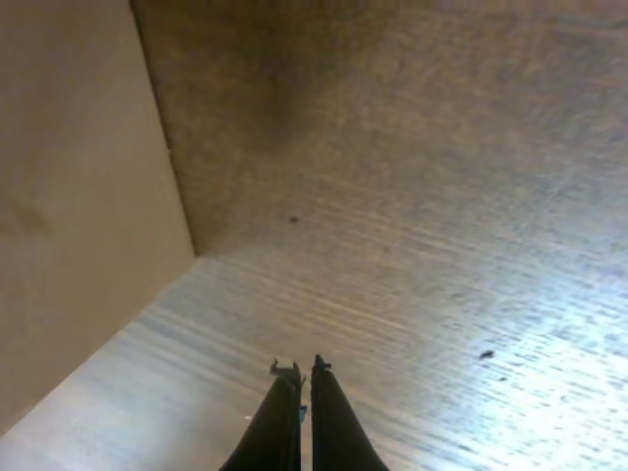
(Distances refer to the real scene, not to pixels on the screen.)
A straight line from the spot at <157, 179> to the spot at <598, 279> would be 5.5 inches long.
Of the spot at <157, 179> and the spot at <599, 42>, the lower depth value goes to the spot at <599, 42>.
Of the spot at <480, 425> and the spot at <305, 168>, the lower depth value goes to the spot at <305, 168>.
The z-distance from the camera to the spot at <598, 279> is 4.7 inches.
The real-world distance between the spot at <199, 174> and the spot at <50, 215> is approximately 2.1 inches.
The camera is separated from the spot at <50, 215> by 4.3 inches.
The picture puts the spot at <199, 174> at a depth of 6.0 inches.
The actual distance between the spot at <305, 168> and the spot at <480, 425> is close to 4.5 inches.
